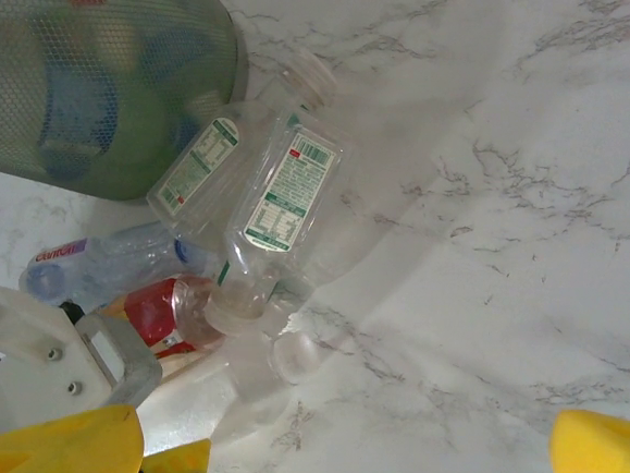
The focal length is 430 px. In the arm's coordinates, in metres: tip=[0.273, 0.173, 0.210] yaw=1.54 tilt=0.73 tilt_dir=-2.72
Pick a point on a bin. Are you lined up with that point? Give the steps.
Bin: pixel (106, 88)
Where the gripper would land if lowered vertically: (461, 382)
Error right in the picture ≈ -0.191 m
Error up in the picture ≈ 0.179 m
Picture right, in the arm's axes = (cos(yaw), sin(yaw)) = (cos(1.54), sin(1.54)) = (0.031, 1.000)
Picture up, in the arm's axes = (-sin(yaw), cos(yaw)) = (-1.000, 0.031)
Move = error right · picture right + error up · picture up = -0.191 · (0.031, 1.000) + 0.179 · (-1.000, 0.031) = (-0.185, -0.185) m
Goal = tip + move = (0.273, 0.173) + (-0.185, -0.185) = (0.088, -0.012) m
Distance to move = √((-0.185)² + (-0.185)²) = 0.262 m
Lined up (within 0.02 m)? 0.262 ≥ 0.02, so no
